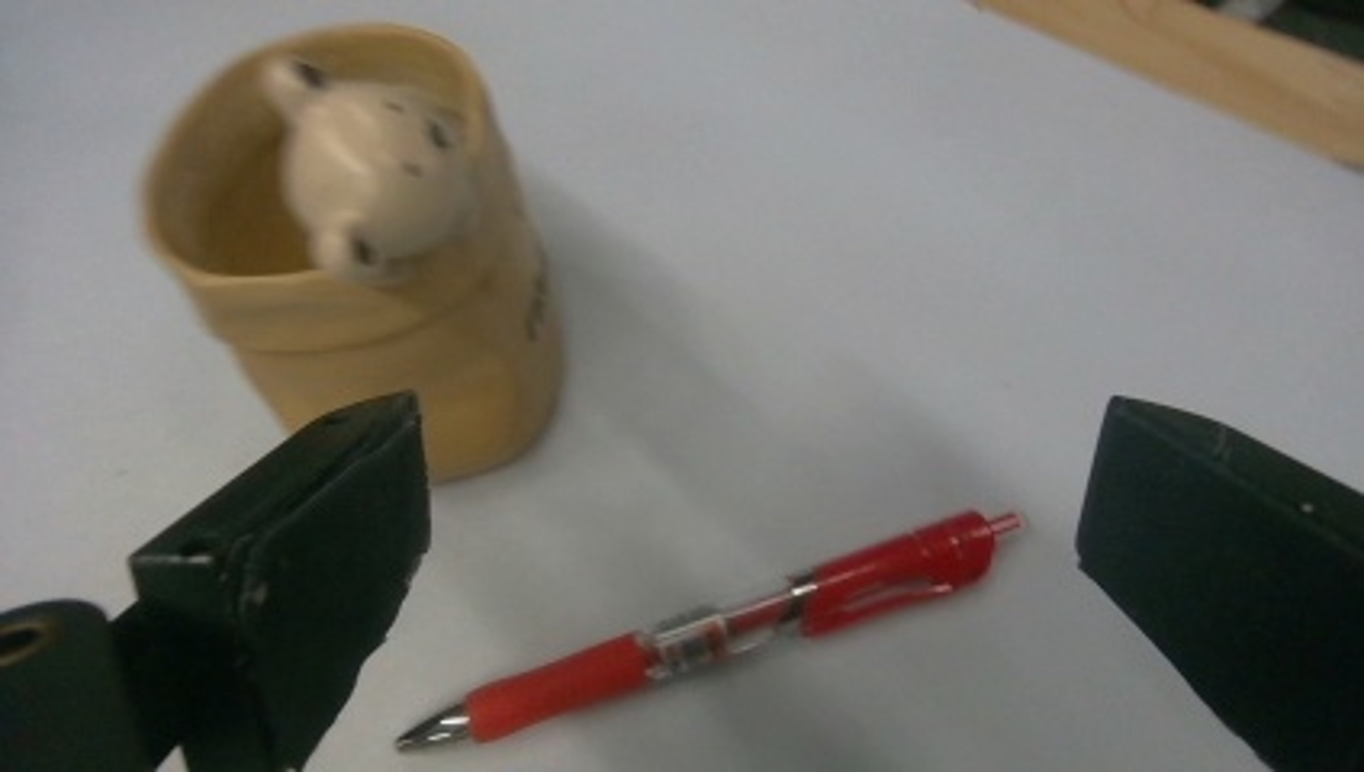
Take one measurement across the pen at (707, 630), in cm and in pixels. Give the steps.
Actual span ≈ 1.2 cm
Endpoints: (700, 610), (719, 661)
Apparent span = √((719 - 700)² + (661 - 610)²) = 54 px
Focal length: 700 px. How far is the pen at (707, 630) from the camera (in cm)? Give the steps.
Distance = focal length × actual span / apparent span = 700 × 1.2 / 54 = 15.6 cm
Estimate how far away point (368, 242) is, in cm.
10.5
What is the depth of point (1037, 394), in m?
0.19
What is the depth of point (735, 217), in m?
0.23
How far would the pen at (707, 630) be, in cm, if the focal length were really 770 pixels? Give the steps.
Distance = focal length × actual span / apparent span = 770 × 1.2 / 54 = 17.1 cm
